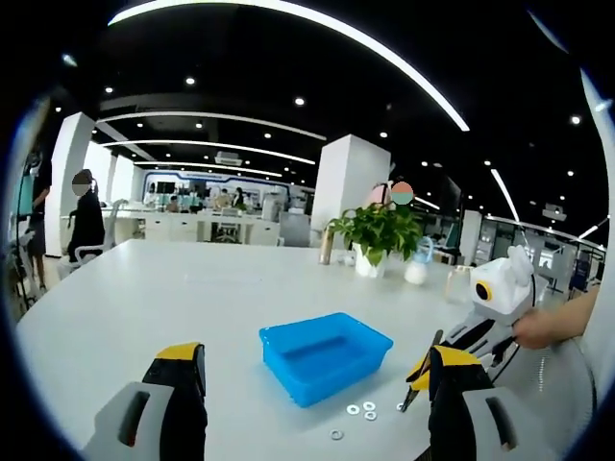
<question>camera to point (427, 318) distance pls
(a) 1.8 m (b) 0.9 m (c) 3.6 m (d) 0.5 m</question>
<answer>d</answer>
<question>camera to point (204, 274) distance pls
(a) 0.6 m (b) 1.2 m</question>
<answer>a</answer>
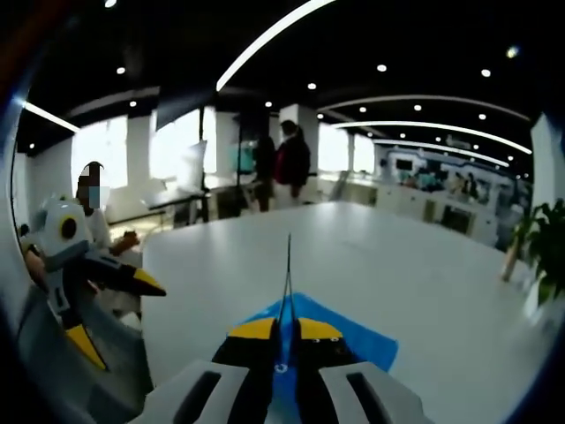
<question>camera to point (311, 140) distance pls
(a) 2.2 m (b) 3.8 m (c) 6.8 m (d) 1.2 m</question>
<answer>b</answer>
<question>camera to point (236, 151) distance pls
(a) 1.9 m (b) 0.9 m</question>
<answer>a</answer>
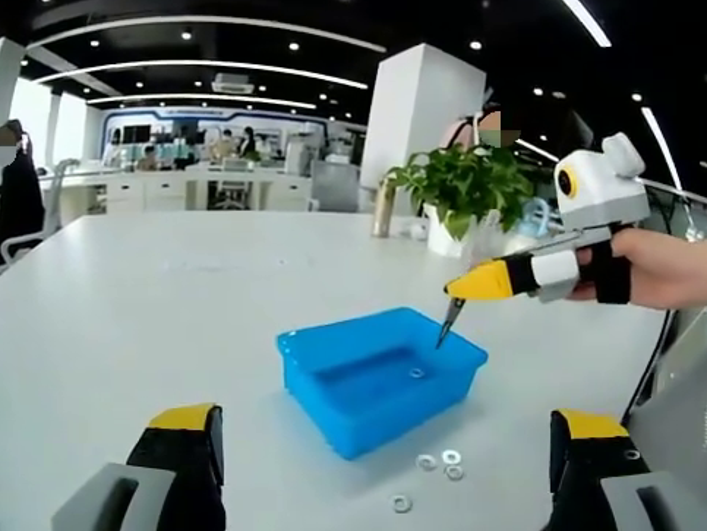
<question>camera to point (504, 218) distance pls
(a) 0.7 m (b) 0.3 m</question>
<answer>a</answer>
<question>camera to point (365, 249) distance pls
(a) 0.8 m (b) 1.5 m (c) 0.4 m</question>
<answer>a</answer>
